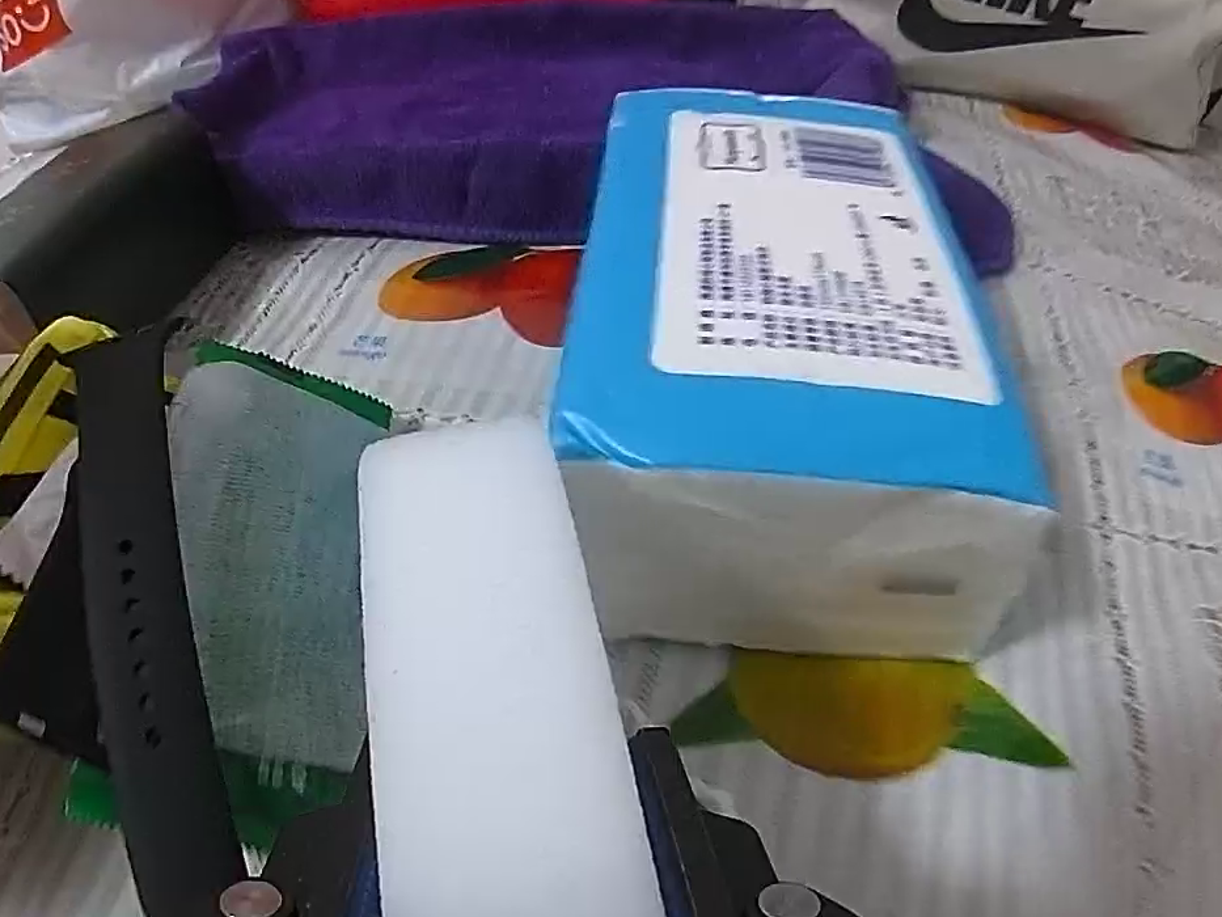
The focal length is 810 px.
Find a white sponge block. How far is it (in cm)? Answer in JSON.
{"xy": [520, 903], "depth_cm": 8.0}
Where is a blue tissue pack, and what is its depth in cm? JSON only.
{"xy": [790, 436], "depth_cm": 12.4}
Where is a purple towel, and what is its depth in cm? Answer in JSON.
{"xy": [397, 93], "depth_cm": 38.6}
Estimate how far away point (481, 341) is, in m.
0.242
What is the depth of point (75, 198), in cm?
22.9
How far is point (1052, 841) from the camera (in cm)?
12.5
